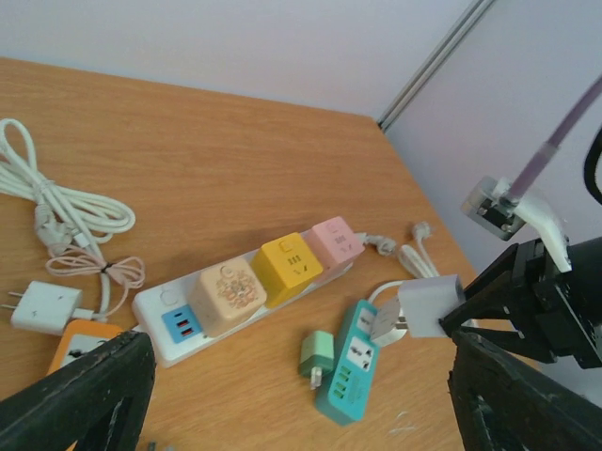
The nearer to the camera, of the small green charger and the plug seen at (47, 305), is the plug.
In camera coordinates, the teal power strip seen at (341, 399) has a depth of 410 millimeters.
